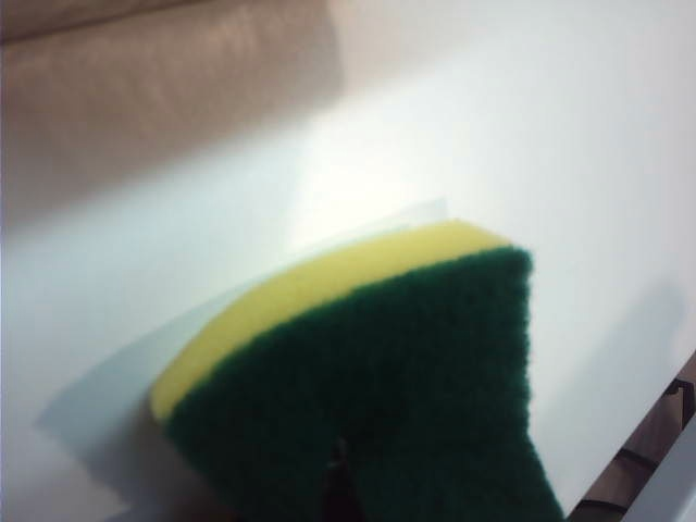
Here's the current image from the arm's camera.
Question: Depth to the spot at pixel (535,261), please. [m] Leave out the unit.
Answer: 0.141

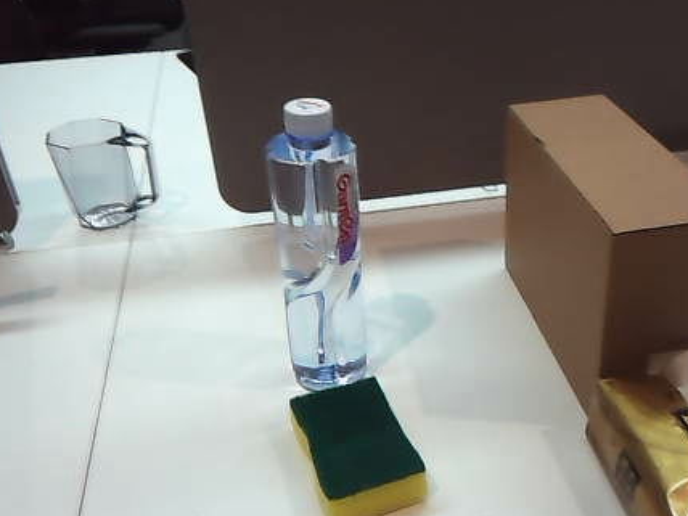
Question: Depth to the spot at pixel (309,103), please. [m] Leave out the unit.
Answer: 0.503

